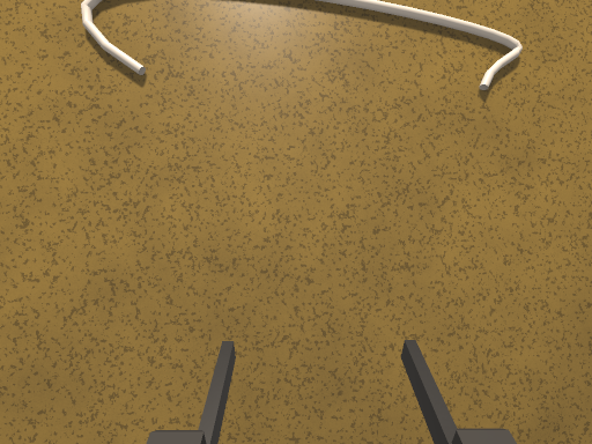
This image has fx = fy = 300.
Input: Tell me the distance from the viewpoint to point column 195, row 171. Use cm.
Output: 17.0 cm.
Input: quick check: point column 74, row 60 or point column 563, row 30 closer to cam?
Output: Point column 74, row 60.
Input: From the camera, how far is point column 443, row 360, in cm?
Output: 17.3 cm.
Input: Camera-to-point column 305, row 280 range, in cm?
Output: 17.0 cm.
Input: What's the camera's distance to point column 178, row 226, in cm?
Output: 16.7 cm.
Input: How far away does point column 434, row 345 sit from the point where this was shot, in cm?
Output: 17.3 cm.
